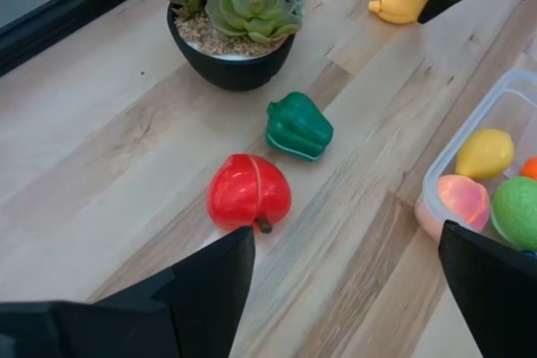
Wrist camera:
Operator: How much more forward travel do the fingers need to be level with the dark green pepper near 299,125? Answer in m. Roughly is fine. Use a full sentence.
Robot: Moving straight along its axis, the tool tip reaches the level of the dark green pepper near 299,125 after 0.16 metres.
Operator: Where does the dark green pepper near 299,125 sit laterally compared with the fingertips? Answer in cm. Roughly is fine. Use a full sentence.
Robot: Measured left/right from the fingertips, the dark green pepper near 299,125 sits 2 centimetres to the left.
